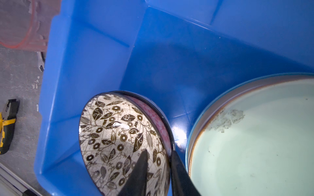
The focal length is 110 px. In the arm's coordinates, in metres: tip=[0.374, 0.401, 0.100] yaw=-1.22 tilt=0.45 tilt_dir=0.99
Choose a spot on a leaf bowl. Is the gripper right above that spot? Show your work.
Leaf bowl: at (119, 135)
Where the gripper would land: (171, 123)
Gap right in the image ~ -0.063 m
Gap up in the image ~ -0.008 m
Image right, in the arm's axes = (cos(yaw), sin(yaw)) = (cos(-1.22), sin(-1.22)) = (0.344, -0.939)
Image up, in the arm's axes = (-sin(yaw), cos(yaw)) = (0.939, 0.344)
Move = gap right * image right + gap up * image up = -0.063 * (0.344, -0.939) + (-0.008) * (0.939, 0.344) = (-0.029, 0.056) m
Target = tip + move = (0.374, 0.401) + (-0.029, 0.056) = (0.345, 0.457) m
Distance to move = sqrt((-0.029)**2 + 0.056**2) = 0.063 m
Lined up (within 0.02 m)? 0.063 >= 0.02, so no
